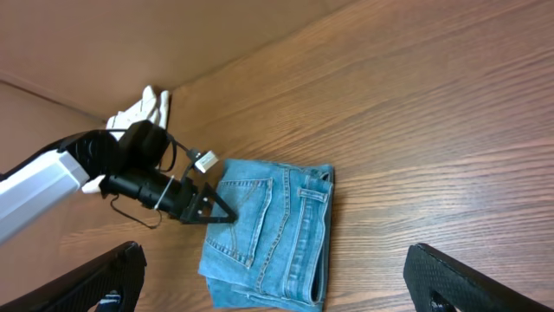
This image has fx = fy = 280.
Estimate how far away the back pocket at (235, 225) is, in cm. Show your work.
Real size ≈ 12.9 cm
Edges: (228, 256), (247, 180)
Size in pixels = √((247 - 228)² + (256 - 180)²) = 78 px
Depth = focal length · real size / size in pixels = 280 · 12.9 / 78 = 46.3 cm
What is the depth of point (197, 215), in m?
0.43
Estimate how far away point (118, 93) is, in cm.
85.2
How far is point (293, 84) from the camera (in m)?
0.58
